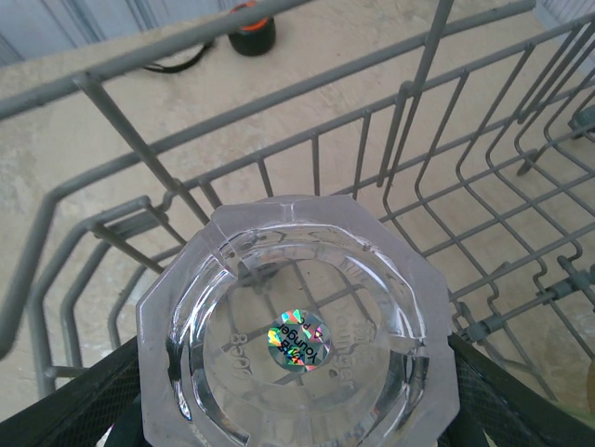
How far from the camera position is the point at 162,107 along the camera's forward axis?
1.318 ft

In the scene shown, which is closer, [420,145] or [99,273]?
[99,273]

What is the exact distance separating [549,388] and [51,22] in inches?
26.18

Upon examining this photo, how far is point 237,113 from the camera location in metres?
0.13

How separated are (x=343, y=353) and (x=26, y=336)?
338mm

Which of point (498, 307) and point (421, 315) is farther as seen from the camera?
point (498, 307)

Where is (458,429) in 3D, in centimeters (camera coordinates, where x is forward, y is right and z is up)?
(7.1, 3.2, -4.1)

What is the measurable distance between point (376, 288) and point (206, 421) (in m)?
0.04

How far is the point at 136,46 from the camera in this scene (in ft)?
1.45

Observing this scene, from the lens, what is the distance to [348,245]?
82 millimetres

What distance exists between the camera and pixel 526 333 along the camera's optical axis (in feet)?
0.93

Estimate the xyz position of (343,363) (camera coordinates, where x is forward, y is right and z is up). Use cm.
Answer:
(7.7, 1.0, -3.0)

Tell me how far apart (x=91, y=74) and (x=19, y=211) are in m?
0.34

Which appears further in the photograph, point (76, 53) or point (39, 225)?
point (76, 53)

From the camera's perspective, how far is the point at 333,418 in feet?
0.24

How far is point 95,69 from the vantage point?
0.315 feet

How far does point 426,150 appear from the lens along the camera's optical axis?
1.175ft
